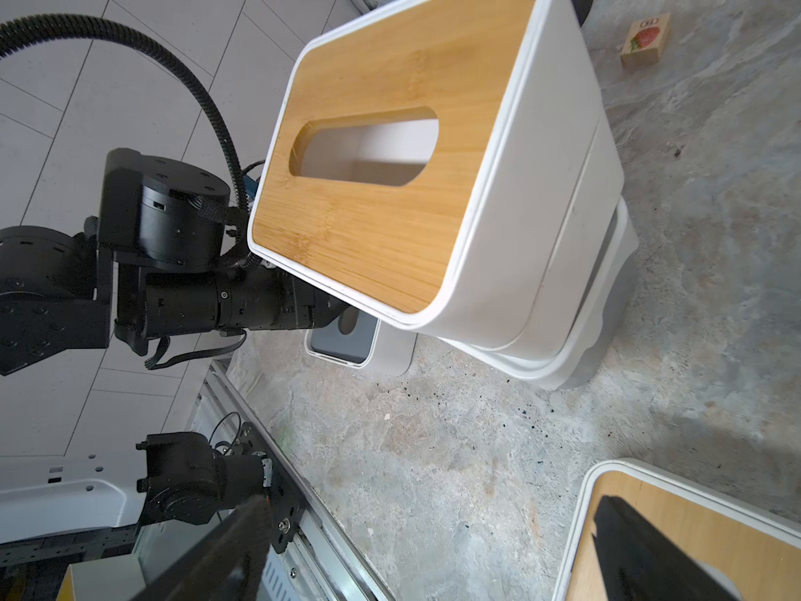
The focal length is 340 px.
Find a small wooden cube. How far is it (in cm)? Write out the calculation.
Pixel: (650, 32)
Endpoints: (628, 33), (664, 46)
Apparent size = sqrt((664 - 628)^2 + (46 - 33)^2) = 38 px
Actual size: about 3.4 cm
Distance = focal length * actual size / apparent size = 340 * 3.4 / 38 = 30.4 cm
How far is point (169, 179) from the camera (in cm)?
21.6
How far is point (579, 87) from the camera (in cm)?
12.9
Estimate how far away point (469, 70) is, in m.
0.119
